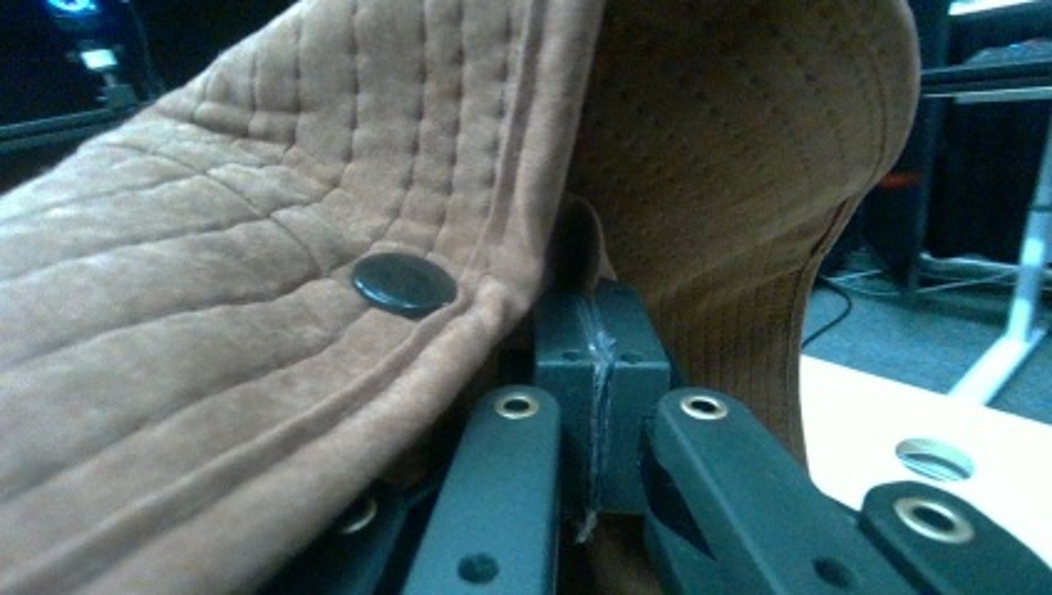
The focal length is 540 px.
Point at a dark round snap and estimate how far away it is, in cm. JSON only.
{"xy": [405, 283], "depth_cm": 8.3}
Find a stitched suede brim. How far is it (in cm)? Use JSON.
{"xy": [249, 308], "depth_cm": 7.0}
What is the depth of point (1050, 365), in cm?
138.5
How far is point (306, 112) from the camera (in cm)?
10.2
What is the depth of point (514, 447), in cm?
6.5
